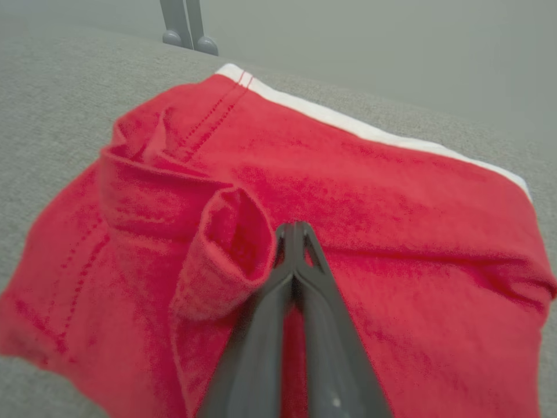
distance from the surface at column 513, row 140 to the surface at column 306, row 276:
24 cm
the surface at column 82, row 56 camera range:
22 cm
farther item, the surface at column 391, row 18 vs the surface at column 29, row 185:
the surface at column 391, row 18
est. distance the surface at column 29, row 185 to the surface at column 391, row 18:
48 cm
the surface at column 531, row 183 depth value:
18 cm
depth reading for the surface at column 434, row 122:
22 cm
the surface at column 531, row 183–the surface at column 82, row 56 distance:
34 cm
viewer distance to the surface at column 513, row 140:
22 cm
